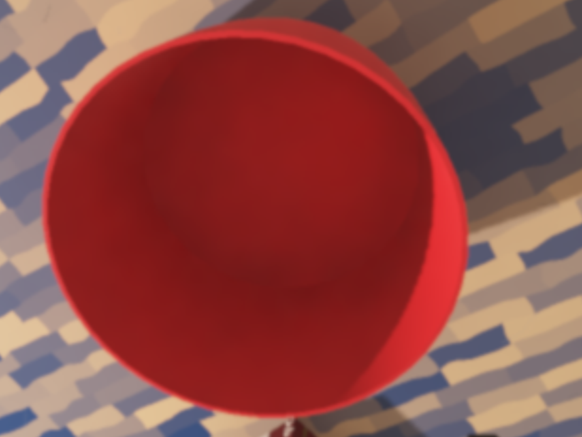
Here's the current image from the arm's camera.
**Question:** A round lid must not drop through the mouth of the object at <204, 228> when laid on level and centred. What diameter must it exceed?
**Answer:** 0.110 meters

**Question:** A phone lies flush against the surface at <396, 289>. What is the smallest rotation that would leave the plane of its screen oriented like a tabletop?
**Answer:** 88°

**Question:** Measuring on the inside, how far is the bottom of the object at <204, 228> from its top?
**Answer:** 0.069 meters

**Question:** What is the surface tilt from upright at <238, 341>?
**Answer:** 2°

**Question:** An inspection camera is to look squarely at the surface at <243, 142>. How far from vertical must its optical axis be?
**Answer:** 0°

